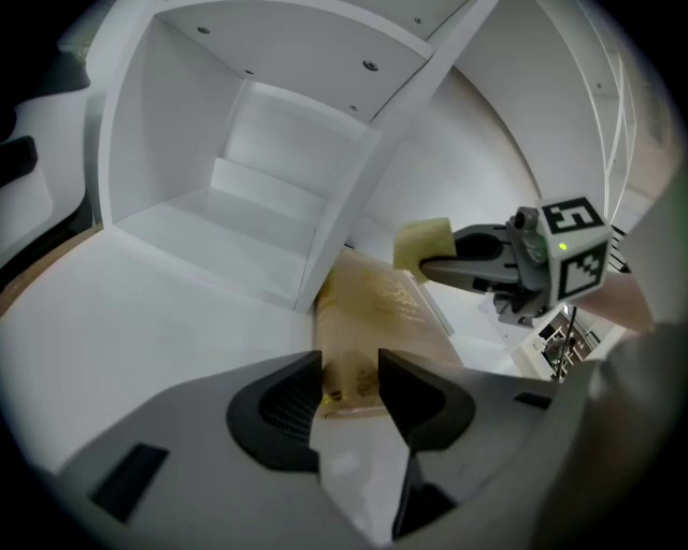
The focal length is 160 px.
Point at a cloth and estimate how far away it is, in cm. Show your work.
Pixel: (421, 245)
Edges: (393, 257), (455, 246)
Size in the image = √((455 − 393)² + (257 − 246)²) = 63 px
Real size ≈ 6.9 cm
Depth = focal length × real size ÷ size in the image = 160 × 6.9 ÷ 63 = 17.5 cm
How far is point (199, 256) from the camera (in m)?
0.144
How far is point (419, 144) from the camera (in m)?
0.288
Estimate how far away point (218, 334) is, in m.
0.108
